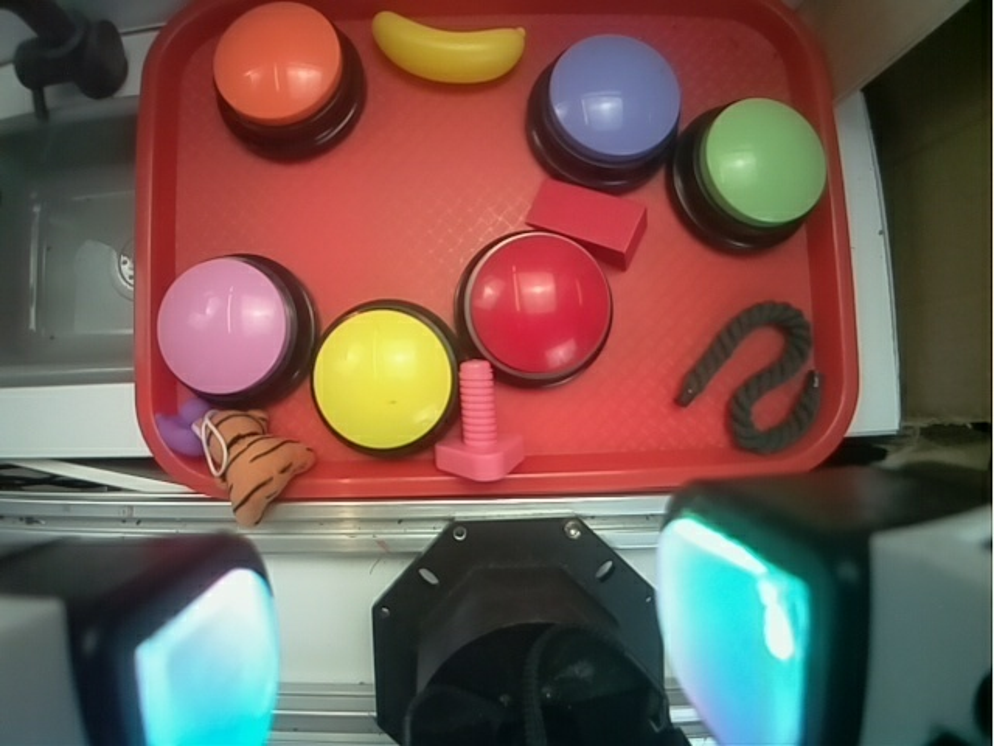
How far from the small glossy yellow banana at (x=448, y=47) is the red tray at (x=421, y=187)? (in meters)
Answer: 0.078 meters.
Planning a pinch grasp on the yellow button at (x=384, y=375): how wide is it? (in meters)
Answer: 0.076 meters.
What's the distance from my viewpoint to the red tray at (x=421, y=187)? (in meters)
Answer: 0.293 meters.
